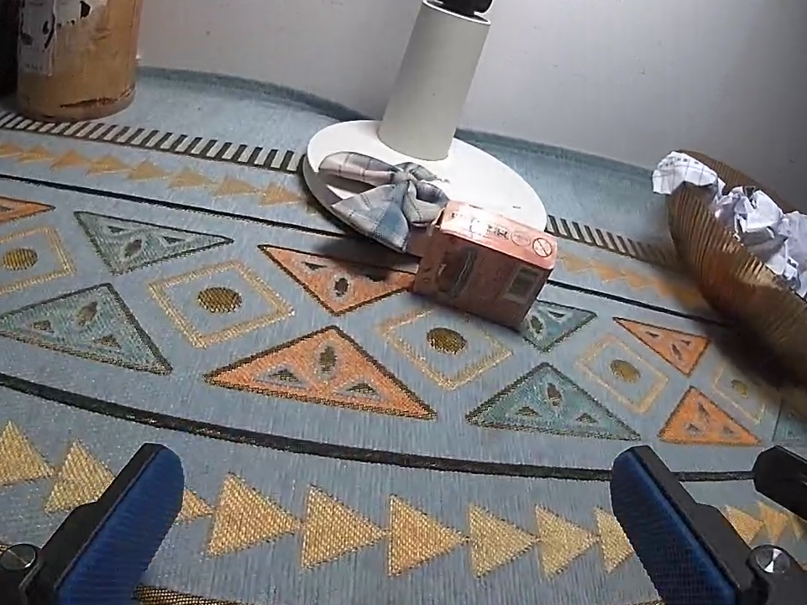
Input: When the ribbed brown bowl seen at (x=747, y=290) is moved to the tan pen holder seen at (x=80, y=34), does it go right or left in the photo?
Output: left
Input: With the ribbed brown bowl seen at (x=747, y=290) as the reference, is the grey plaid bow to its left or right in the image?
Output: left
Input: Ignoring left and right, is the grey plaid bow up or down from the tan pen holder seen at (x=80, y=34) in the picture?
Output: down
Input: If the small pink box seen at (x=487, y=265) were picked up and set down at the tan pen holder seen at (x=80, y=34), which way would it have moved across the image: left or right?
Output: left
Input: If the robot picked up the ribbed brown bowl seen at (x=747, y=290), which horizontal direction would it need to carry it to reach the white desk lamp?
Output: left
